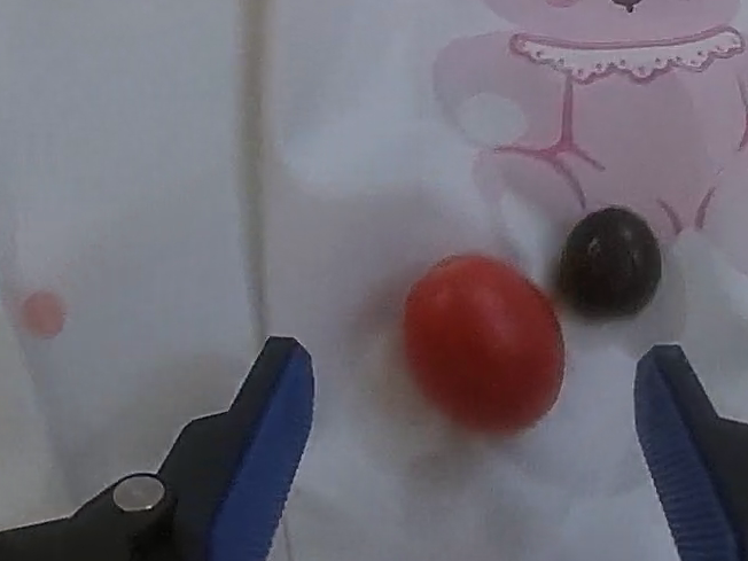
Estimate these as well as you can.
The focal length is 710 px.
If the photo were rotated 90 degrees counterclockwise, would the printed pink rabbit appear above or below the red tomato at (x=482, y=340)? above
If the printed pink rabbit and the red tomato at (x=482, y=340) swapped places, would the printed pink rabbit end up farther right in the picture? no
If detections are sorted by top-left-origin y in descending order, which comes first, the dark grape at (x=608, y=265) or the printed pink rabbit? the dark grape
Would a line sliding down from the top of the photo reach the dark grape at (x=608, y=265) before the printed pink rabbit? no
If the left and right halves of the photo were swapped, would the dark grape at (x=608, y=265) end up in the left half? yes
